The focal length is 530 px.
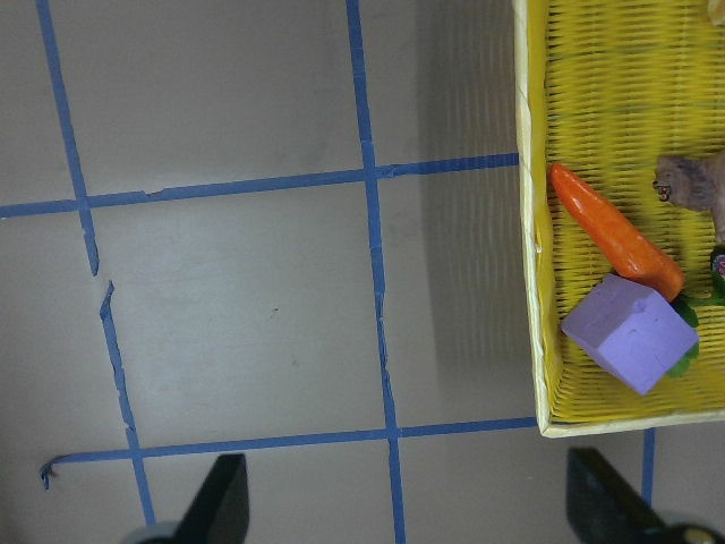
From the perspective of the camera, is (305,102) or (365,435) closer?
(305,102)

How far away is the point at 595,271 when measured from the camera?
43.2 centimetres

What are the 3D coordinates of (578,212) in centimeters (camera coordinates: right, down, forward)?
(16.5, -4.7, 40.5)

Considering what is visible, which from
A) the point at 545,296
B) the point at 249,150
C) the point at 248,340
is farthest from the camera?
the point at 248,340

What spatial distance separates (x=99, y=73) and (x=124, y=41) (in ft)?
0.106

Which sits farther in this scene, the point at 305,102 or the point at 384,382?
the point at 384,382

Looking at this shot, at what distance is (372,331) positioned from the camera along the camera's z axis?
1.513 ft

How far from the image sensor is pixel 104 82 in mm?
417

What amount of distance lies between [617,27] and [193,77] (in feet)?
1.073

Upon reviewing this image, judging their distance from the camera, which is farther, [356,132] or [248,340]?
[248,340]

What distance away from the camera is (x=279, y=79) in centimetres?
41.4

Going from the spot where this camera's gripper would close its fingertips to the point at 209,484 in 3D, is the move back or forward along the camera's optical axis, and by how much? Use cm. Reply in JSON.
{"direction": "back", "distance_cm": 3.3}

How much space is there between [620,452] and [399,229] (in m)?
0.293

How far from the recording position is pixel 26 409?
0.488m

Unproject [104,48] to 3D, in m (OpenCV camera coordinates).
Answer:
(-0.203, -0.177, 0.411)

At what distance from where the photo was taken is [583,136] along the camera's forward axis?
0.411 m

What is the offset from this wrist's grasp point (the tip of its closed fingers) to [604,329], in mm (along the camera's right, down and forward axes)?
(165, -17, 228)

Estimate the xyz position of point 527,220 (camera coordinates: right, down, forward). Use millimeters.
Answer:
(113, -37, 365)

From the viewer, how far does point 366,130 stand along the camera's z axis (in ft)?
1.382

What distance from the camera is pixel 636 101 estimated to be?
405mm

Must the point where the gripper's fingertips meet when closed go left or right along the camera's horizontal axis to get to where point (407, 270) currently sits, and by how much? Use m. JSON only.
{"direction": "right", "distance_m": 0.025}

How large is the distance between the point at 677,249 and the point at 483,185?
0.169m

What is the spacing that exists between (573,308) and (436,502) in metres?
0.225

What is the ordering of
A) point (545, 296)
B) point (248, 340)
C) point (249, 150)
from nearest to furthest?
point (545, 296) → point (249, 150) → point (248, 340)

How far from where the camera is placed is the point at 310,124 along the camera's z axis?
42.1 centimetres

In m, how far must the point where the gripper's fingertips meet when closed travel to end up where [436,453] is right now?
0.349

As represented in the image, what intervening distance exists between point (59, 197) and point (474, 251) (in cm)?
35.1
